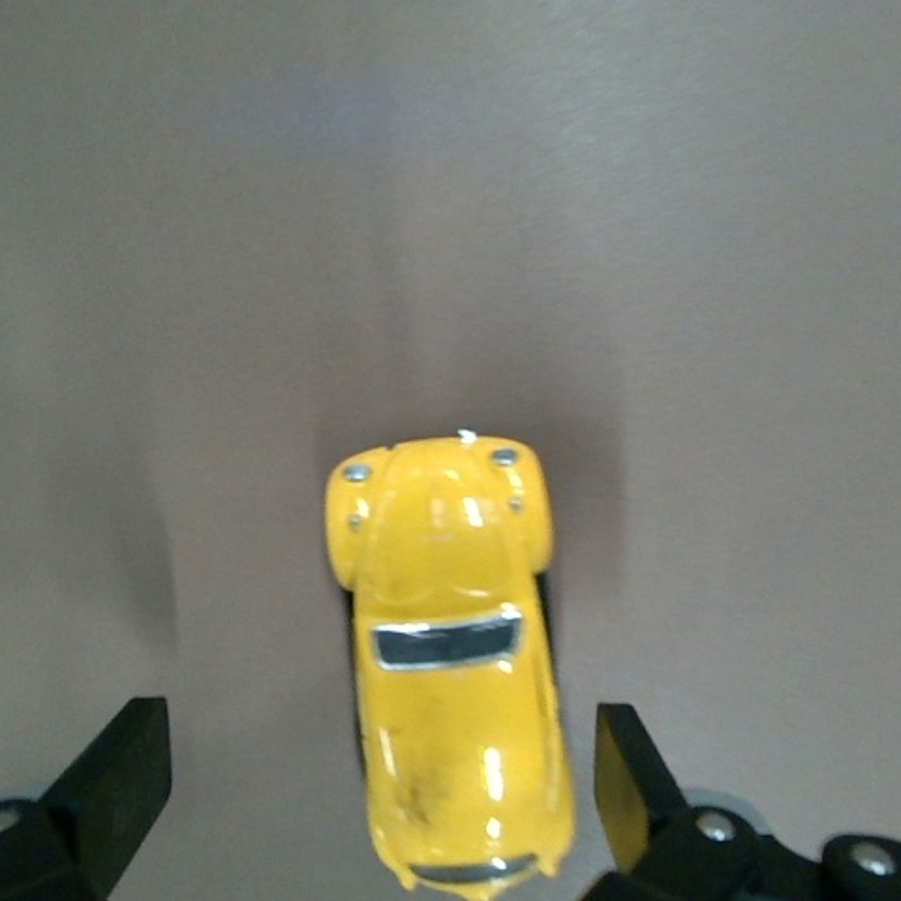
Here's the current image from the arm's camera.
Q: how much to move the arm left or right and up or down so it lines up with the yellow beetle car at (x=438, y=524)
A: 0.4 in right / 1.8 in up
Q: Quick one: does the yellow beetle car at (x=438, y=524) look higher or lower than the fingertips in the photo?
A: higher
